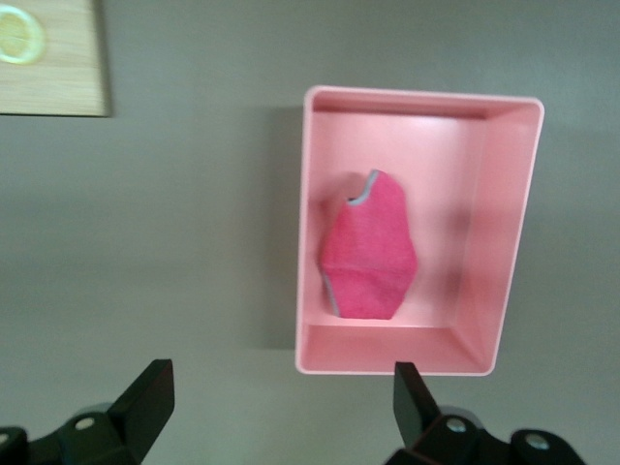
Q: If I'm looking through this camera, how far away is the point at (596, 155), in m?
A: 0.487 m
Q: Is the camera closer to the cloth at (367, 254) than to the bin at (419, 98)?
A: no
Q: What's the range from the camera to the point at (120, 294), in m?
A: 0.514 m
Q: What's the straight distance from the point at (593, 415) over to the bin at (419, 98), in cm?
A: 58.0 cm
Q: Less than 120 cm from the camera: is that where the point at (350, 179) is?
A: yes
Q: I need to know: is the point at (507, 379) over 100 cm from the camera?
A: no
